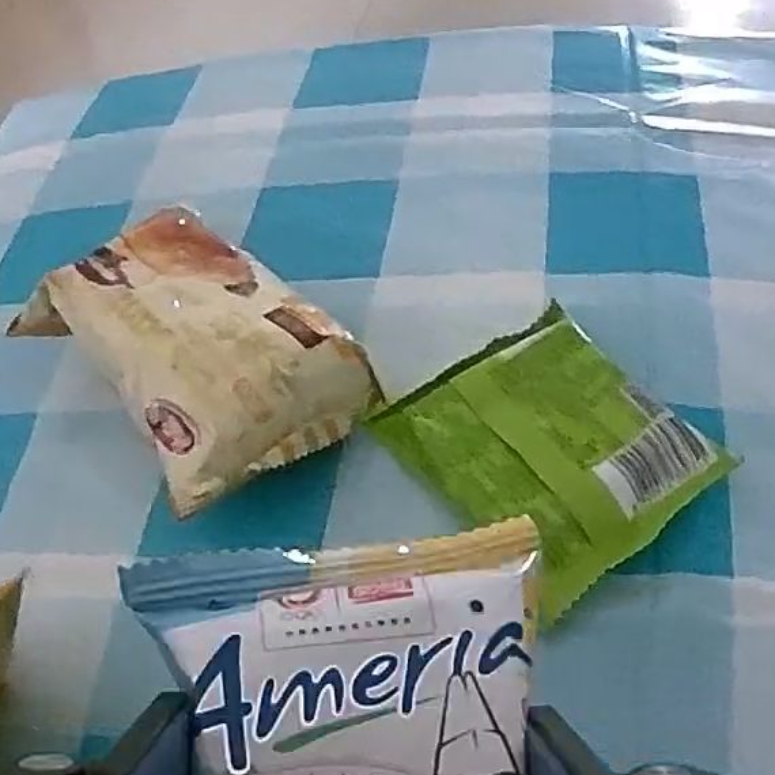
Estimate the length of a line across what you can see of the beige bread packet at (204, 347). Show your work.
Physical size ~ 5.9 cm
Edge pixels: (131, 414), (279, 280)
Apparent size = sqrt((279 - 131)**2 + (414 - 280)**2) = 200 px
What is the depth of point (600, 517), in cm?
24.6
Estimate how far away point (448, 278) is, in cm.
32.8
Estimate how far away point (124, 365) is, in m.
0.277
